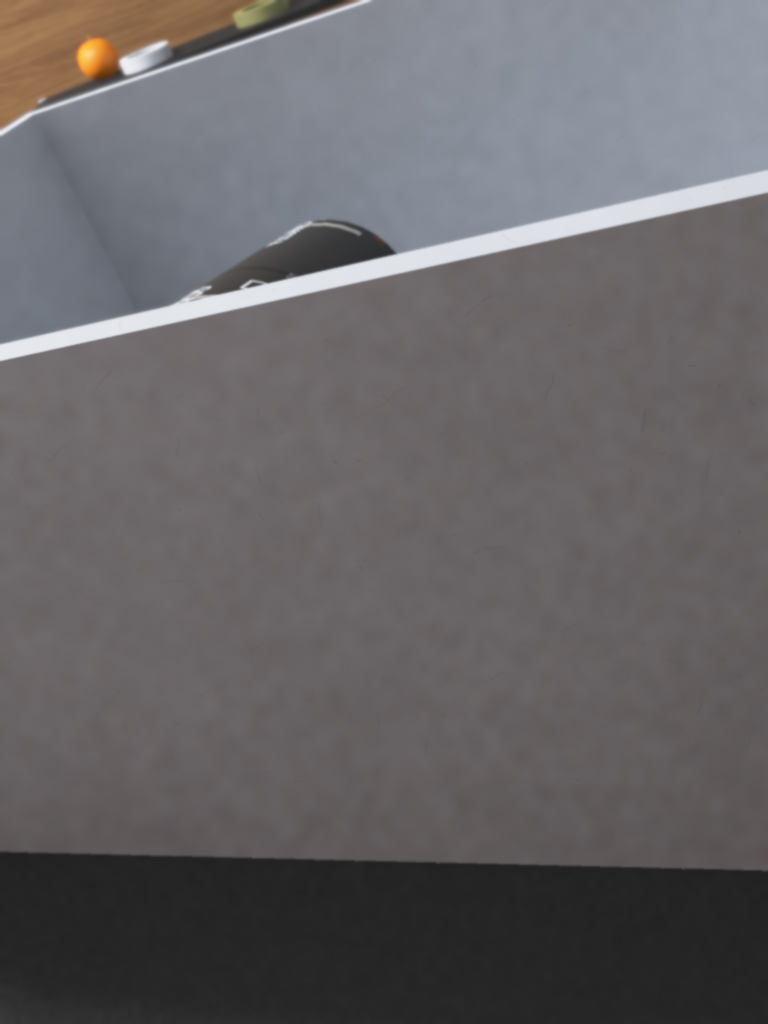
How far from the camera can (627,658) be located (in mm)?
195

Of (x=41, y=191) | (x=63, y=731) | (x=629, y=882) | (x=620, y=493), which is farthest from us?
(x=41, y=191)

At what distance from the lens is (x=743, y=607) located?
180 mm

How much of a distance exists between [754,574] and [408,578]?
6.6 cm

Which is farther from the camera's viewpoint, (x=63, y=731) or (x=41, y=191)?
(x=41, y=191)

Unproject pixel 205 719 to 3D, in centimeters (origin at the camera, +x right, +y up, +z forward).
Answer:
(-4.6, -5.3, 24.3)

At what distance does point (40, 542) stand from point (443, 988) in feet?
0.479

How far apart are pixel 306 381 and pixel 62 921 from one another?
0.209 metres

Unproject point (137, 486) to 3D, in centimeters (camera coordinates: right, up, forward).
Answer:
(-5.1, 0.5, 19.5)

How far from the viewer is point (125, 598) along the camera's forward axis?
21.9cm

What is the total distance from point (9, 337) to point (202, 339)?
300 millimetres

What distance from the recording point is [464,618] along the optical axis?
0.198 metres

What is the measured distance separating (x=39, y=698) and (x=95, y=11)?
8.555 ft

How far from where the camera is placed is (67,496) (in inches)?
7.92

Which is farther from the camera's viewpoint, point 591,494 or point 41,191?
point 41,191

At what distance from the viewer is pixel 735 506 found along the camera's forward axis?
165mm

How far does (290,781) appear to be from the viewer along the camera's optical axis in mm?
253

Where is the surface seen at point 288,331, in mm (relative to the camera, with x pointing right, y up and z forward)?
(-16, 31, 163)

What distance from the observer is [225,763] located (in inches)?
10.00

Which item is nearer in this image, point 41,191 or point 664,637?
point 664,637

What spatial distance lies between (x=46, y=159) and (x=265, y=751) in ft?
1.152

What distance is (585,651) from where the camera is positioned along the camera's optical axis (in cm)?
19.7

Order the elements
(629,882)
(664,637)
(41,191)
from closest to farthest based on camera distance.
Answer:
(664,637), (629,882), (41,191)
